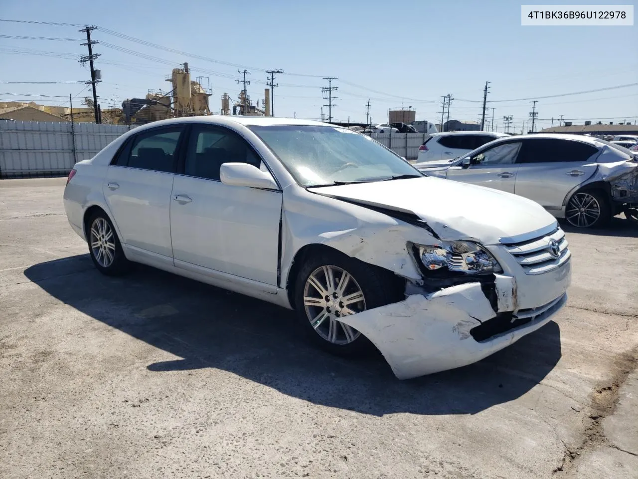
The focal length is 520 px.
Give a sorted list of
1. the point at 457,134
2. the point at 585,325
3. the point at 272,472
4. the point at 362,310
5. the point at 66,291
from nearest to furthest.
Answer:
1. the point at 272,472
2. the point at 362,310
3. the point at 585,325
4. the point at 66,291
5. the point at 457,134

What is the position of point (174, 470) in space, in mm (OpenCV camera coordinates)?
(-656, 1048, 2354)

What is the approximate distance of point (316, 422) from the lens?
2.74 metres

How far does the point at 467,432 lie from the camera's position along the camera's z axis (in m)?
2.64

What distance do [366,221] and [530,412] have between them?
142 cm

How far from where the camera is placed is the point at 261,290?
152 inches

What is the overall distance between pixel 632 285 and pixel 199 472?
4720 millimetres

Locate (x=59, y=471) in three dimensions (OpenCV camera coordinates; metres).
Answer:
(-1.18, 1.05, 2.35)

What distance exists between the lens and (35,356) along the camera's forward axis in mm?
3574

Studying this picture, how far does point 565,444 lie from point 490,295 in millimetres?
862

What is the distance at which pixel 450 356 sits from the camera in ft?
9.82

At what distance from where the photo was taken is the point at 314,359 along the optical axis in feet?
11.5

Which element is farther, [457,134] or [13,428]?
[457,134]

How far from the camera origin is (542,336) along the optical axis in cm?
389

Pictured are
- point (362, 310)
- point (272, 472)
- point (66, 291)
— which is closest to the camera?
point (272, 472)

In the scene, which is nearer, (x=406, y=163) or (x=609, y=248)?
(x=406, y=163)

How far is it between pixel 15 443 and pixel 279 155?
96.7 inches

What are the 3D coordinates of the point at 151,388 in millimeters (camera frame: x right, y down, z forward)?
(-1006, 893, 3107)

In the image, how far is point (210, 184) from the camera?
4180 millimetres

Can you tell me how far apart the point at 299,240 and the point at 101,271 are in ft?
9.72

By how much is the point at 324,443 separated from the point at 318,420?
213 mm

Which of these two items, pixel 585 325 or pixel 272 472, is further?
pixel 585 325

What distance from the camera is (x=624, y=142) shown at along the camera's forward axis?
901 inches
